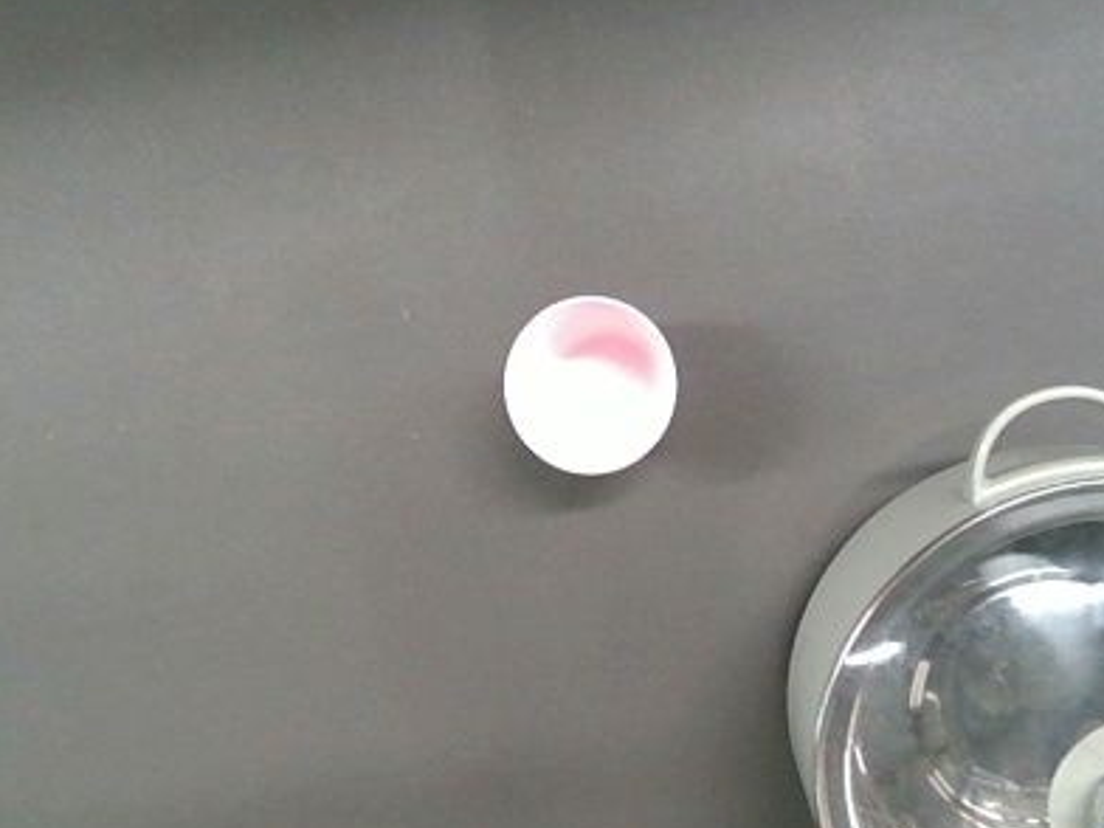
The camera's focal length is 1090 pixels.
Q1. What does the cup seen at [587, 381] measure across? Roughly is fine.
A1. I'd say 8 cm.

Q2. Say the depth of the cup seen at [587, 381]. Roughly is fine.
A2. Depth: 52 cm.

